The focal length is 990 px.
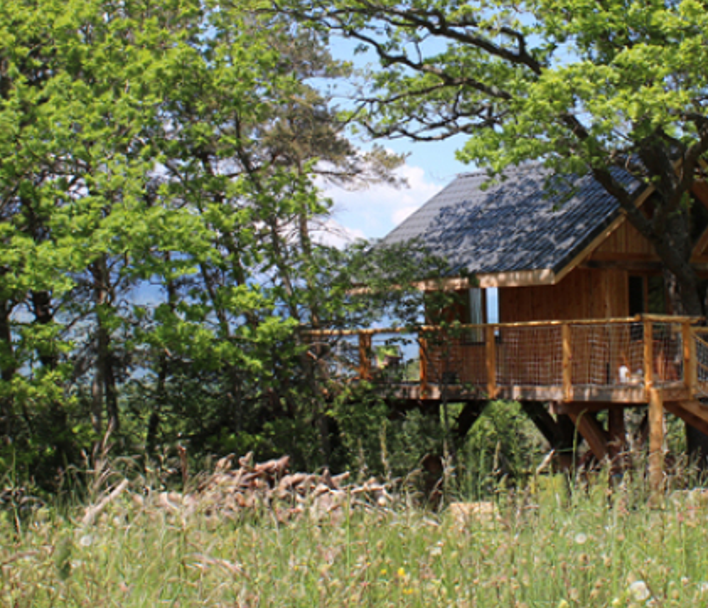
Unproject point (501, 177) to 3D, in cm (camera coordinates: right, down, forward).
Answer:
(281, -241, 1856)

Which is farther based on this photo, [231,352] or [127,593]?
[231,352]

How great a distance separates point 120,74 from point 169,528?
44.4ft

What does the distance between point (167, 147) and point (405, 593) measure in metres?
13.8

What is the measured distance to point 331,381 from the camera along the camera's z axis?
55.1ft

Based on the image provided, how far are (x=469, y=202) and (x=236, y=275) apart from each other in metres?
9.17

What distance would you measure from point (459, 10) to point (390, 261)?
4574mm

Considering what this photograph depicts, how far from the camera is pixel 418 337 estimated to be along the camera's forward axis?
18.5 meters

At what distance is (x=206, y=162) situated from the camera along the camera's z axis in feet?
56.0

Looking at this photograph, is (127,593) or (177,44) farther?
(177,44)

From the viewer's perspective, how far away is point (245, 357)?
15186 millimetres

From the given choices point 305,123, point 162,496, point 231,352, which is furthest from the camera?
point 305,123

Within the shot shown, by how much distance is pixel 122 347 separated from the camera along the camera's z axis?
16.4 meters

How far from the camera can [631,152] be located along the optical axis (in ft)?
58.4

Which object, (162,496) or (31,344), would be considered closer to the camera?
(162,496)

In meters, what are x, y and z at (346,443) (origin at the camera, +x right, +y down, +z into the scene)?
(-0.10, 2.23, 16.26)

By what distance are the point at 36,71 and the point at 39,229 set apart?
3351 millimetres

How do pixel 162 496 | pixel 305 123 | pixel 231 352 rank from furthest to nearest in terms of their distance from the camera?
pixel 305 123 → pixel 231 352 → pixel 162 496

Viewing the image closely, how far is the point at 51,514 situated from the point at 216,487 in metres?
0.88

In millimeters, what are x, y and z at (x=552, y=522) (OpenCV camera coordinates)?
(834, 915, 4186)

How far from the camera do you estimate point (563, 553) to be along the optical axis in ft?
12.1

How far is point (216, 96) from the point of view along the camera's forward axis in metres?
16.3

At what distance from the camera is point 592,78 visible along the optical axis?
14.0 meters
